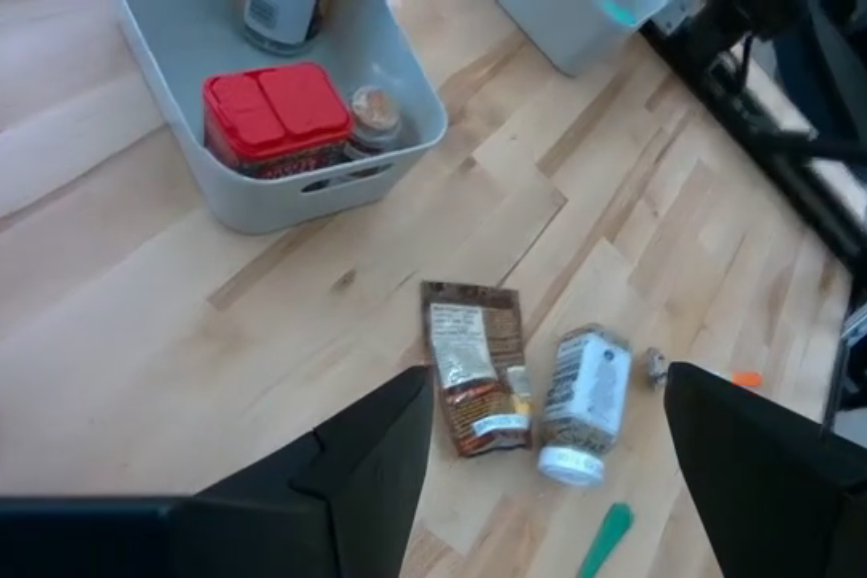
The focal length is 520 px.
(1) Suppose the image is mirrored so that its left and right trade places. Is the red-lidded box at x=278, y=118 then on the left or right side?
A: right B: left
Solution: A
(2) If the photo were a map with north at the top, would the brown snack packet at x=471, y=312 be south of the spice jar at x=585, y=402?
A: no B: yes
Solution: A
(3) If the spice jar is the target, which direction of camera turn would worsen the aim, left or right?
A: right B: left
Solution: B
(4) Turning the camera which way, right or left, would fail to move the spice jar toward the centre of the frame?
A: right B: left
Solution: B
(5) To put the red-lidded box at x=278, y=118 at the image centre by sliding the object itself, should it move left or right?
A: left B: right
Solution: B
